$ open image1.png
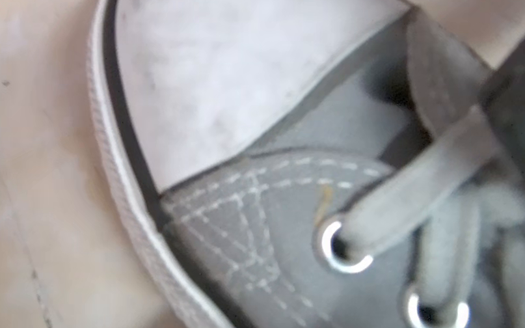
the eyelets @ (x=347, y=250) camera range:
7.7 cm
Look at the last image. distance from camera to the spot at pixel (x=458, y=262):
7.6 cm
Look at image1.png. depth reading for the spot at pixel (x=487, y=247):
7.8 cm
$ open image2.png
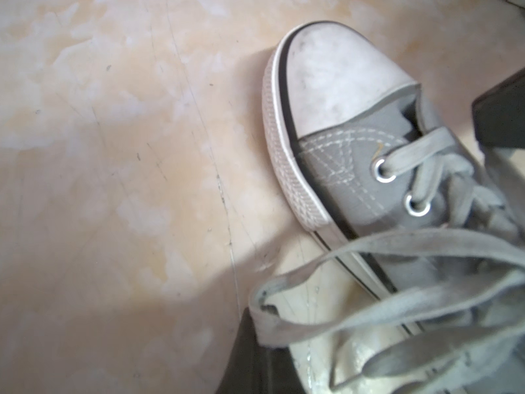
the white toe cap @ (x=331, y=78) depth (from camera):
9.2 cm
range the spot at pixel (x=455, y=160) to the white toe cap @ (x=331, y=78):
5.5 cm
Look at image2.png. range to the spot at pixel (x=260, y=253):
10.8 cm
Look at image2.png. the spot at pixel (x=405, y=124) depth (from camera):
9.0 cm
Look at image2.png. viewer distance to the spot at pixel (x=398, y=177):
8.3 cm
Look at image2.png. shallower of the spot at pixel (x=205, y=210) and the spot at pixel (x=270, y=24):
the spot at pixel (x=205, y=210)
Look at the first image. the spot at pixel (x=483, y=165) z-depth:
8.0 cm
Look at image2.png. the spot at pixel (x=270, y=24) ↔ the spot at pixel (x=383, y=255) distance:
15.2 cm
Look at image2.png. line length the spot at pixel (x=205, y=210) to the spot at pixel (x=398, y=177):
8.4 cm
